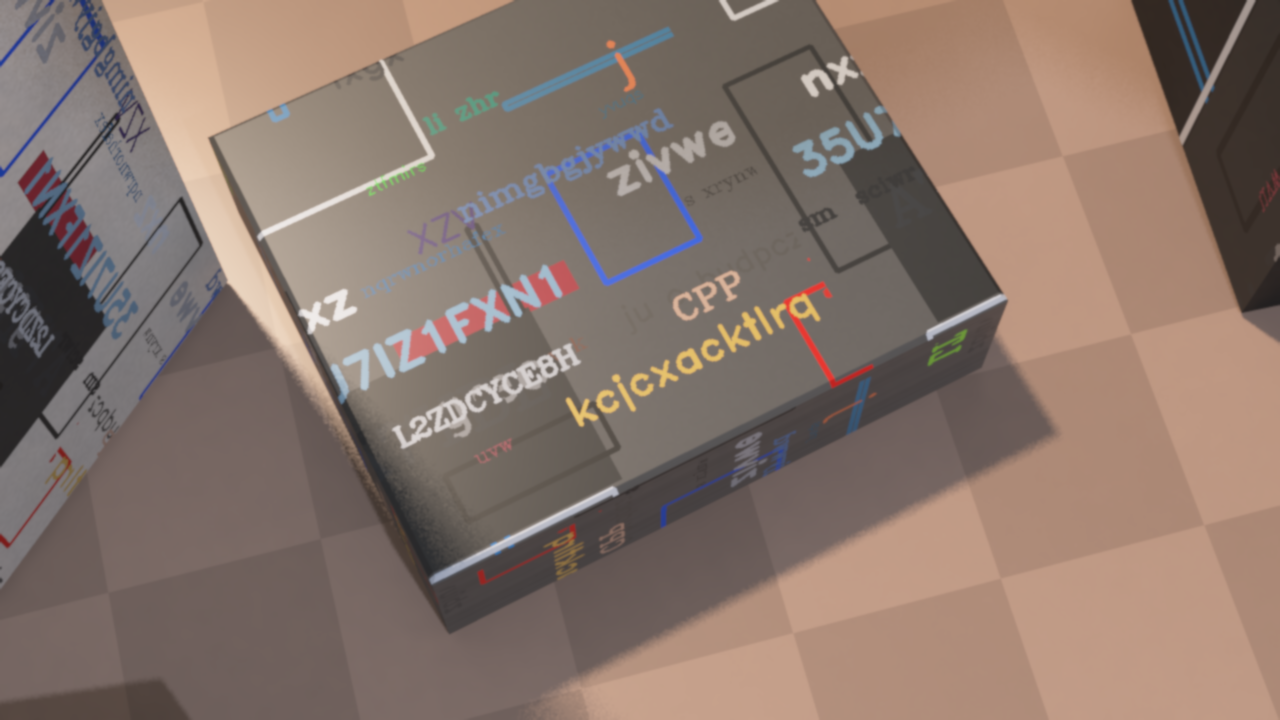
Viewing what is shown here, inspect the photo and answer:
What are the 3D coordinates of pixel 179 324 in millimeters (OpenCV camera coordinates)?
(-65, -5, 299)

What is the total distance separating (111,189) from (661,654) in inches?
3.76

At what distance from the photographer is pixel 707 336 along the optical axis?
0.277 meters

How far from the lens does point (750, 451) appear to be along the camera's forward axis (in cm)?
28.2

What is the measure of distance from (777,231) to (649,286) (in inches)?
0.75

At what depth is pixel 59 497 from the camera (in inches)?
11.50

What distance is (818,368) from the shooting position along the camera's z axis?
275 millimetres

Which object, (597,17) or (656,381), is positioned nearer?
(656,381)

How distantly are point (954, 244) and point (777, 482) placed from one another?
0.042 m

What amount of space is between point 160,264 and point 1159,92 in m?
0.150

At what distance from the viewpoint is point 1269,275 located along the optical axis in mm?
293

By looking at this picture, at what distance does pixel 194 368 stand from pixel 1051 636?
0.415 feet

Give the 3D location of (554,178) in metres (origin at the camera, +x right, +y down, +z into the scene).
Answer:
(-0.012, -0.025, 0.285)

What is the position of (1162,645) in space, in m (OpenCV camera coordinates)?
(0.071, 0.039, 0.287)

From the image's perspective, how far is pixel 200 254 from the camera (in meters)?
0.294

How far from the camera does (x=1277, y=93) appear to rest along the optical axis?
0.905 ft

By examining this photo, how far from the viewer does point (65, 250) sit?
258 mm

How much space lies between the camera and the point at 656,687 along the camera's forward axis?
0.936 ft

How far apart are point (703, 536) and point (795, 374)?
3.1cm
